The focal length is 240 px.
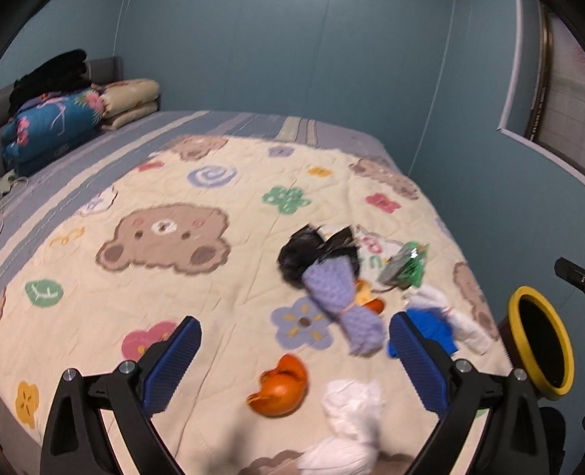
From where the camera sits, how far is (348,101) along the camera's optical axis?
1416mm

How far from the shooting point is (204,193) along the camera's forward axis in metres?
0.459

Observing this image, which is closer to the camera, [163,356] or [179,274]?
[163,356]

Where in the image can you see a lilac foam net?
(339, 309)

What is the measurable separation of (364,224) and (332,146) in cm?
66.4

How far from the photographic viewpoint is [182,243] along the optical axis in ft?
1.130

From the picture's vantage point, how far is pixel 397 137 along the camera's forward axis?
1.504 meters

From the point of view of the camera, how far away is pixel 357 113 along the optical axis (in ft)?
4.796

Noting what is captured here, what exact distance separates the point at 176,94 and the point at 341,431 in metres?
2.131

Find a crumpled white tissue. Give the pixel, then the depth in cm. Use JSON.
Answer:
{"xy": [349, 424], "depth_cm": 15.6}

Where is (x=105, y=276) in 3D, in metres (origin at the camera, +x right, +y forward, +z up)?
(-0.270, 0.257, -0.052)

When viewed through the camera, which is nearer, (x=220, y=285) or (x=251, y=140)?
(x=220, y=285)

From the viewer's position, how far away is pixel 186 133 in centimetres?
96.6

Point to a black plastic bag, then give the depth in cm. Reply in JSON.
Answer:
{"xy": [314, 253], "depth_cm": 30.7}

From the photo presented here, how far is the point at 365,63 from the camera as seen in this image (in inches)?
48.26

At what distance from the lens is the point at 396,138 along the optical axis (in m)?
1.508

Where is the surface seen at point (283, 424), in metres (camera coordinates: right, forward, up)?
(-0.009, 0.166, -0.171)

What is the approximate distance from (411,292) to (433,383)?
26.5cm

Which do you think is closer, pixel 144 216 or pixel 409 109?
pixel 144 216

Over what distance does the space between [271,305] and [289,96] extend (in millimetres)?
1600
